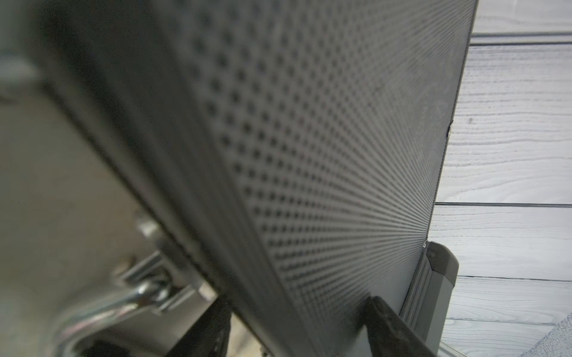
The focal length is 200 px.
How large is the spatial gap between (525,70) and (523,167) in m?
0.12

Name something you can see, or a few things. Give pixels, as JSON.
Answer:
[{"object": "dotted lid", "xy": [309, 139]}]

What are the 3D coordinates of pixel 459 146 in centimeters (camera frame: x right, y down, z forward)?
(21.4, -4.4, 25.2)

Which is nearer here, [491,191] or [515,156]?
[515,156]

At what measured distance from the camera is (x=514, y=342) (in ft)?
1.41

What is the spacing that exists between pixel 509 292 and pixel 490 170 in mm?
261

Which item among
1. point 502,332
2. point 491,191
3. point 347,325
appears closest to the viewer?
point 347,325

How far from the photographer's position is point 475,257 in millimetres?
337

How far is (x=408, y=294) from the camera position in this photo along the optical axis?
212mm

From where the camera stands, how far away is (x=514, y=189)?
0.844 ft

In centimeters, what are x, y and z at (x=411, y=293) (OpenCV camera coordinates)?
(12.9, 11.0, 21.2)

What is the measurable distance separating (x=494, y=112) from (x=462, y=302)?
1.276 ft

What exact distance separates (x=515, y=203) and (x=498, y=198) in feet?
0.07

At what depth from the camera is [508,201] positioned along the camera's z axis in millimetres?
268

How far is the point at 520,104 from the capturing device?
0.675 feet

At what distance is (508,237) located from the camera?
0.30 meters

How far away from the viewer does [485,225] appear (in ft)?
0.98

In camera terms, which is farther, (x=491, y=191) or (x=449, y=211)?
(x=449, y=211)
